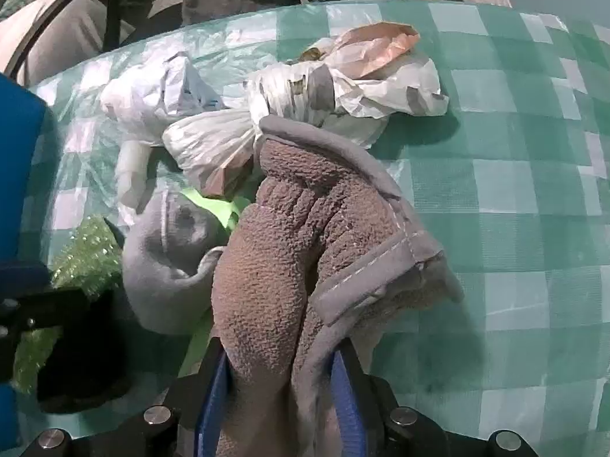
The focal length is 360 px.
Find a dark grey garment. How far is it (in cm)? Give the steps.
Pixel: (173, 246)
Opposite edges: (152, 330), (187, 197)
Size in pixels = sqrt((187 - 152)**2 + (330 - 197)**2) = 138 px
Actual size ~ 6.0 cm
Depth = focal length * actual size / size in pixels = 360 * 6.0 / 138 = 15.7 cm
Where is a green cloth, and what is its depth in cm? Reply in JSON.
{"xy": [559, 181], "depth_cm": 14.7}
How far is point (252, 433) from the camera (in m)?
0.12
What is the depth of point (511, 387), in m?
0.14
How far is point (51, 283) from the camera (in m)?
0.17
